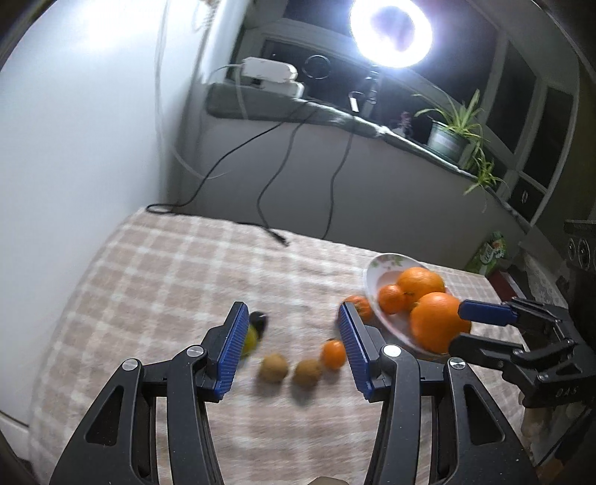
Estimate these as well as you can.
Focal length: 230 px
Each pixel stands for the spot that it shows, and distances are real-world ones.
line length point (296, 208) to point (469, 277)	49.9 centimeters.
point (348, 321) distance from lens	10.2 centimeters.
point (229, 429) distance to camera	13.2 centimeters.
estimated depth of point (398, 229)	70.1 centimeters.
distance from camera to point (296, 208)	62.8 centimeters.
farther item, point (101, 288) vs point (469, 277)	Point (469, 277).
depth at point (415, 103)	105.4 centimeters.
